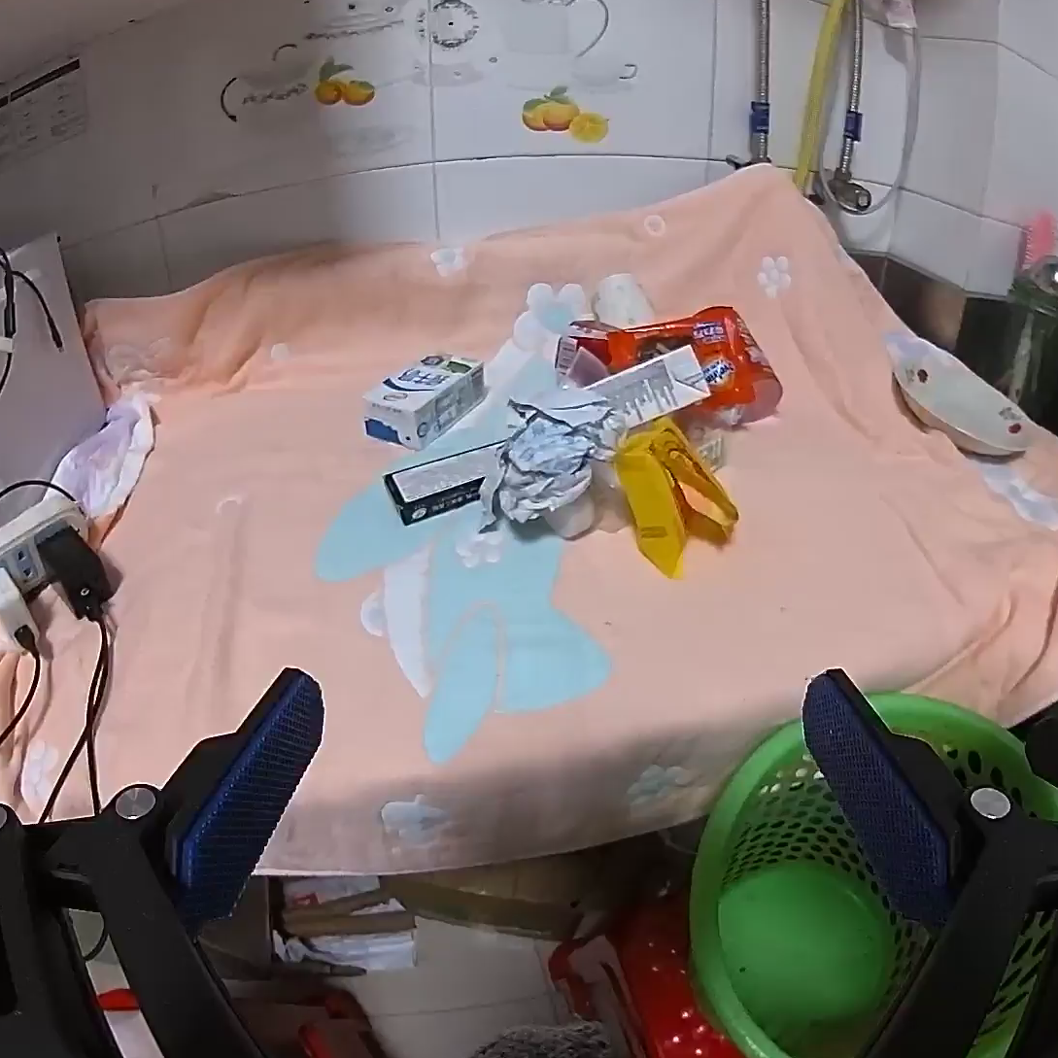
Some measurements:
Input: The white carton located at (421, 397): how long in centimetres? Tell me briefly.
Output: Estimated 11.7 cm.
Input: Please report the distance between the lens and the dark box located at (438, 488). (Unit: centimetres) Tell me briefly.
Output: Somewhere near 43.2 cm.
Input: Tell me the distance from the camera to the yellow wrapper located at (671, 491). (Unit: centimetres) Tell me briefly.
Output: 37.1 cm or so.
Input: Which is farther out, the white carton located at (421, 397) or the towel located at (752, 578)? Answer in a sentence.
Output: The white carton is more distant.
